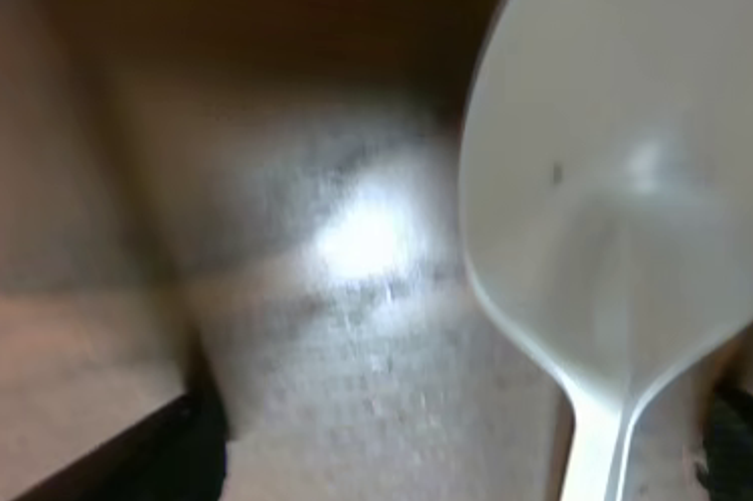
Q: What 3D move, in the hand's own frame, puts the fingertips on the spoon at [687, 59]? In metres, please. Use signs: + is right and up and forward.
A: [0.024, 0.057, -0.006]
